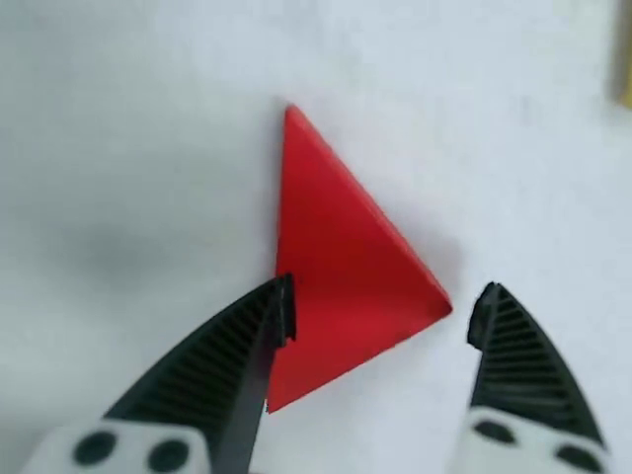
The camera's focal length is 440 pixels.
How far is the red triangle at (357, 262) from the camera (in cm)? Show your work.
Real size ≈ 4.0 cm
Endpoints: (277, 258), (425, 267)
Size in pixels = sqrt((425 - 277)^2 + (267 - 258)^2) = 148 px
Distance = focal length * real size / size in pixels = 440 * 4.0 / 148 = 11.9 cm
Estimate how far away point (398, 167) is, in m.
0.115
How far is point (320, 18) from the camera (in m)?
0.102
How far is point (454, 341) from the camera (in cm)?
13.5
